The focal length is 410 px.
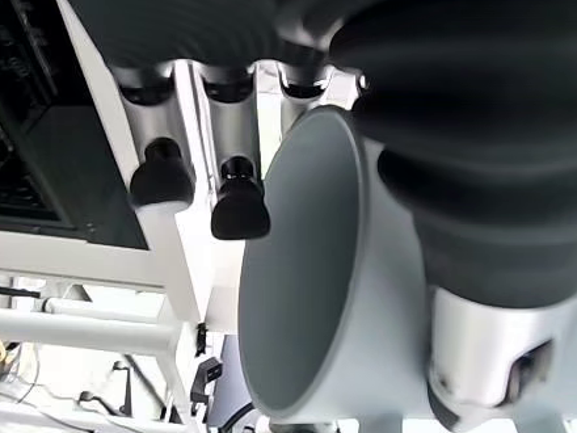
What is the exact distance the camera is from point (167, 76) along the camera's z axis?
10.8 cm

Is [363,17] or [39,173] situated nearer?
[363,17]

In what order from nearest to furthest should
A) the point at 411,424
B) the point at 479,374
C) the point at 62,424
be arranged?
the point at 479,374 → the point at 411,424 → the point at 62,424

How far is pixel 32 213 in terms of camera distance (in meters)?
0.499

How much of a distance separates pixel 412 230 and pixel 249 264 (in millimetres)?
98

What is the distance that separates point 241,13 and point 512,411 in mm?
102

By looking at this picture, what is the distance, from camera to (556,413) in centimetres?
10.9

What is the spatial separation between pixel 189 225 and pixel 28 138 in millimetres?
171

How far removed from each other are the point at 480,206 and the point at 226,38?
5.5cm

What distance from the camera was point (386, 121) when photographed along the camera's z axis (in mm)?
64

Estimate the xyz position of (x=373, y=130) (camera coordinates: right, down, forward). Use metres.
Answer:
(0.014, -0.014, 0.067)

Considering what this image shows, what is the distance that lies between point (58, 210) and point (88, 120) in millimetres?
157

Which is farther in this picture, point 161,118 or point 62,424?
point 62,424

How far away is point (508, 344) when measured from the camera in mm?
76

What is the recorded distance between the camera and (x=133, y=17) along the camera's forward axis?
78mm

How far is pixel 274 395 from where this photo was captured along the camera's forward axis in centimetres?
12.5

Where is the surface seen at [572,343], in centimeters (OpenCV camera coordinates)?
(7.0, 3.1, 9.8)

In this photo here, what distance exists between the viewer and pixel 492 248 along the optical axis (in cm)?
6.2

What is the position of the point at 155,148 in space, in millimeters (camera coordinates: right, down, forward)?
(-38, -19, 120)

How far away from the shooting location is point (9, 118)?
1.299 feet

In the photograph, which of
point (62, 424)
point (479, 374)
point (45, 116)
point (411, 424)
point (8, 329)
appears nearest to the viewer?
point (479, 374)

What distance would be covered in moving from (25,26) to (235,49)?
32.9 centimetres

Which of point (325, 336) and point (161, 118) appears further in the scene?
point (325, 336)
